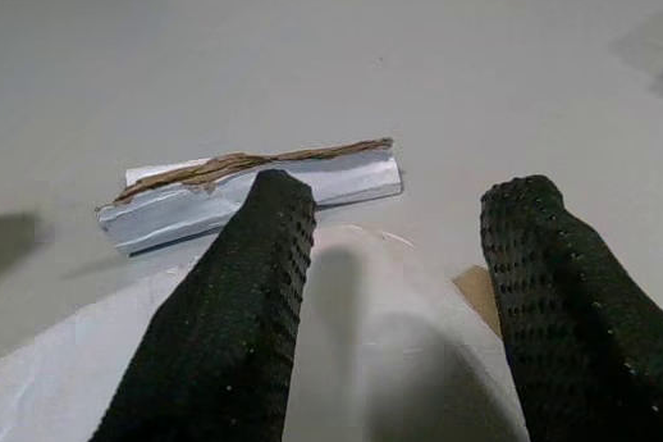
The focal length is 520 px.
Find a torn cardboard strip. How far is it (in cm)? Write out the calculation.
Pixel: (170, 204)
Edge pixels: (98, 219), (392, 153)
Span in pixels = √((392 - 98)² + (219 - 153)²) = 301 px
Physical span ≈ 9.8 cm
Distance = focal length · physical span / span in pixels = 520 · 9.8 / 301 = 16.9 cm
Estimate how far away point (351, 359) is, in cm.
12.3
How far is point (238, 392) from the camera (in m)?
0.06
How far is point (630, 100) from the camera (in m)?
0.21
